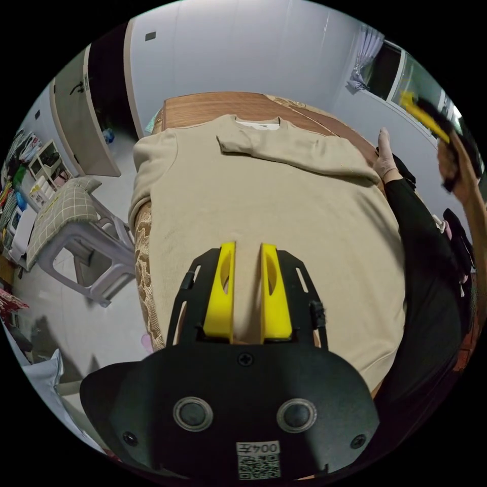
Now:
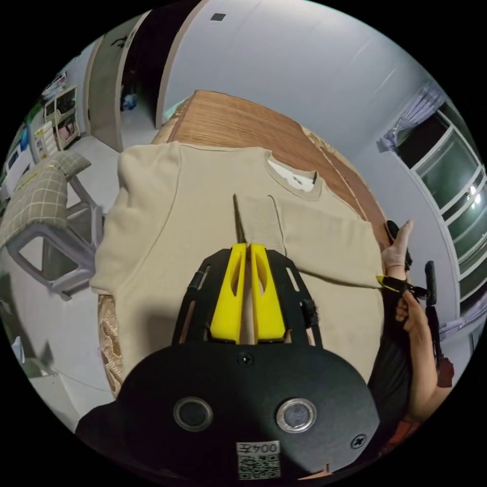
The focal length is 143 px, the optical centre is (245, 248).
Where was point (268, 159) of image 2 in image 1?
[235, 120]
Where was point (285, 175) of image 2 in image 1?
[251, 125]
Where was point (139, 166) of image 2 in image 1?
[150, 145]
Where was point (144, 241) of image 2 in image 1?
[165, 168]
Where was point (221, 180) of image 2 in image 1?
[205, 136]
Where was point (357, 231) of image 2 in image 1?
[330, 146]
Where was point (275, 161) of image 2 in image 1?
[242, 120]
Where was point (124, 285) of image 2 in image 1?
[155, 185]
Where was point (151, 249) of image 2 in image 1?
[170, 169]
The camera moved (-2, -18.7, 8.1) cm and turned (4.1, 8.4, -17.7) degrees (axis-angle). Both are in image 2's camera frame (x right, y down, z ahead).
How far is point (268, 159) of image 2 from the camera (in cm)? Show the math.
In image 1: (235, 120)
Lens distortion: too large to triangulate
Depth by eye ≈ 36.2 cm
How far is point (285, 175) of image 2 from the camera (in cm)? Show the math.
In image 1: (251, 125)
Lens distortion: too large to triangulate
Depth by eye ≈ 35.9 cm
